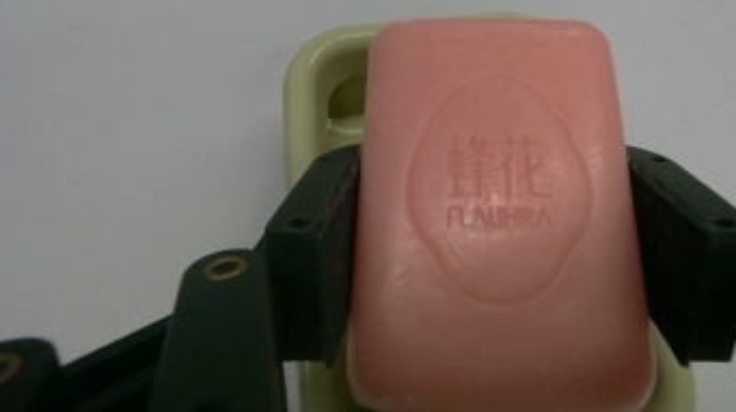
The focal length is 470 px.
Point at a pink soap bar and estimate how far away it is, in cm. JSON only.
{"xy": [499, 320], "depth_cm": 7.1}
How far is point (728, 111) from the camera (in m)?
0.17
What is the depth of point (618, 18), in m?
0.19
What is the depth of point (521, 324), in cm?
7.1
